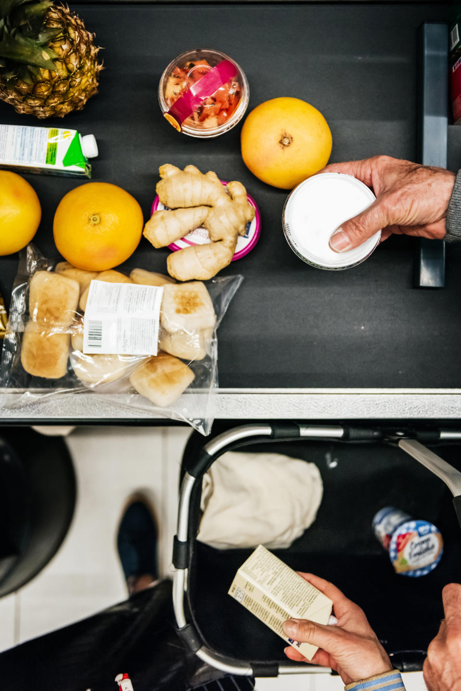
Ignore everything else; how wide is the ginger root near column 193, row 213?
123 mm
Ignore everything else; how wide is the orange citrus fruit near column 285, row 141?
101 mm
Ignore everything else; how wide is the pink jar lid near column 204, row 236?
133 mm
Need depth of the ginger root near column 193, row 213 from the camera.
653 mm
